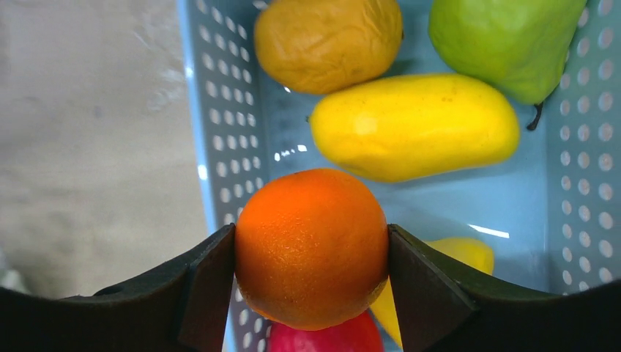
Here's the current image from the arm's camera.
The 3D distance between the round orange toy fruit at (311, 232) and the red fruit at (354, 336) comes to 103 mm.
